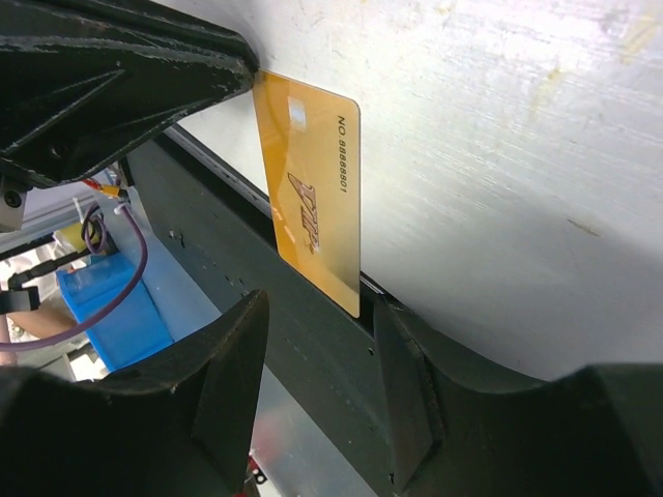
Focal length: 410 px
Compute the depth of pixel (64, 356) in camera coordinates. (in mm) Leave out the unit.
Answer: 2707
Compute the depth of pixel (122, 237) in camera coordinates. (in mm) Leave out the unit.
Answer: 659
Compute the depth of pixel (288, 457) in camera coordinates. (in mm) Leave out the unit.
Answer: 423
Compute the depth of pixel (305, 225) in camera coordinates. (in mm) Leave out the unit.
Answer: 160
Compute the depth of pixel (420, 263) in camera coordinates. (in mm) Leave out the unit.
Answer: 115
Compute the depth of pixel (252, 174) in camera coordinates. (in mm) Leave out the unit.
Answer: 176
